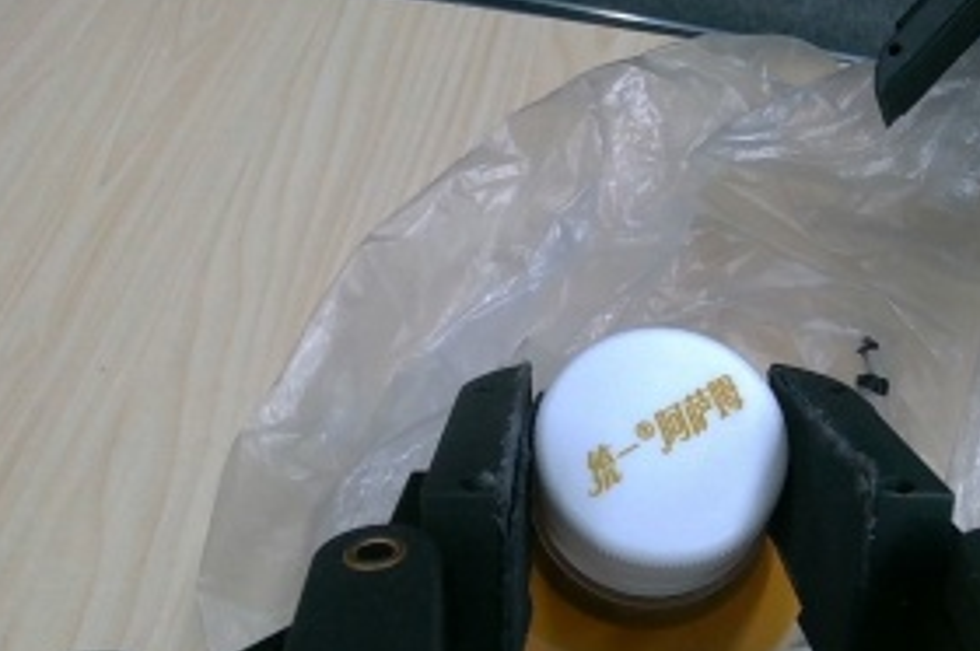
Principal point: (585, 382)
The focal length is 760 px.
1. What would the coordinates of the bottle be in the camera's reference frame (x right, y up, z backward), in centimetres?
(1.0, -2.7, -9.4)
